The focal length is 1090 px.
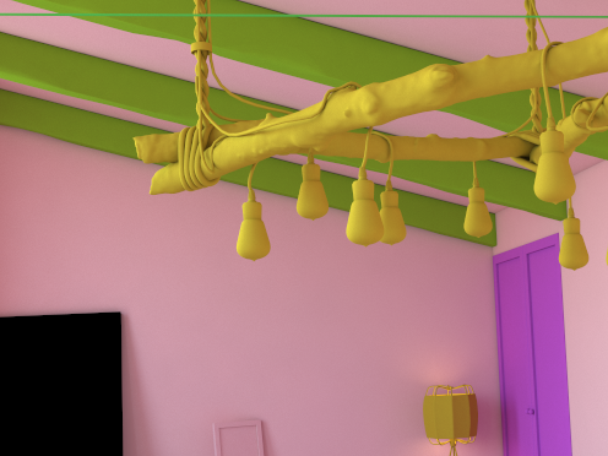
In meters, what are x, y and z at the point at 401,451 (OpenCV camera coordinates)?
(0.82, 1.89, 9.10)

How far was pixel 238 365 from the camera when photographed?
9038 millimetres

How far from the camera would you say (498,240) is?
9248 millimetres

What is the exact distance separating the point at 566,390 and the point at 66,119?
4.50 meters

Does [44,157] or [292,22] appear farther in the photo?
[44,157]

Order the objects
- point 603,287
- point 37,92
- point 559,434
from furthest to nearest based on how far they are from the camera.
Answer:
point 37,92, point 559,434, point 603,287

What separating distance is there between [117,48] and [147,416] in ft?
10.7

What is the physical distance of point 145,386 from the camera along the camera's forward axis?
8.94m

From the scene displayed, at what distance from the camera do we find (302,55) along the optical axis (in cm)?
561

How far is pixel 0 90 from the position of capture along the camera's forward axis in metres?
8.97

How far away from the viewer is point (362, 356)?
9.16 m

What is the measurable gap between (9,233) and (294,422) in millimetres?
2752

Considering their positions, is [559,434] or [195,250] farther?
[195,250]

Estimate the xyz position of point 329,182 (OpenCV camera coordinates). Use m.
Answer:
(0.22, -0.39, 9.18)

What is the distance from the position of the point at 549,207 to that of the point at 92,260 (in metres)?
3.75

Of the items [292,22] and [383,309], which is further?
[383,309]

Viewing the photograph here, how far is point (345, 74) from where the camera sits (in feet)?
18.5

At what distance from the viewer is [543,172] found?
2.58m

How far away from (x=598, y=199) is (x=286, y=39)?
2.57 m

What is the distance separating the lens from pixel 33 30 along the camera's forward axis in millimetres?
7061

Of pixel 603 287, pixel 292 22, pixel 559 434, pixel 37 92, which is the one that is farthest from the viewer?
pixel 37 92

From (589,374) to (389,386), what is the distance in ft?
7.58

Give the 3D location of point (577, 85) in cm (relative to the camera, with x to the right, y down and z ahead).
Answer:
(144, -75, 562)
